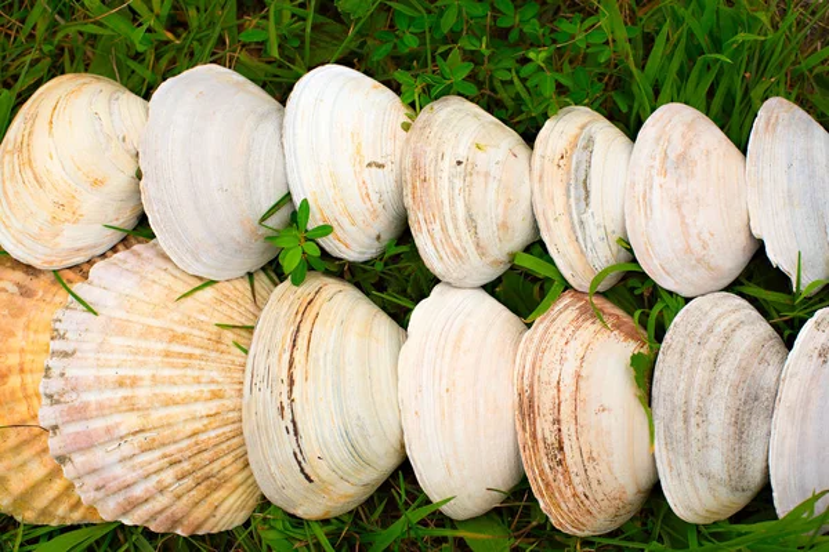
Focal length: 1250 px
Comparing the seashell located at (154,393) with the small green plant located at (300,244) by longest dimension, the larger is the seashell.
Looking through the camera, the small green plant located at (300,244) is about 0.489 meters away.
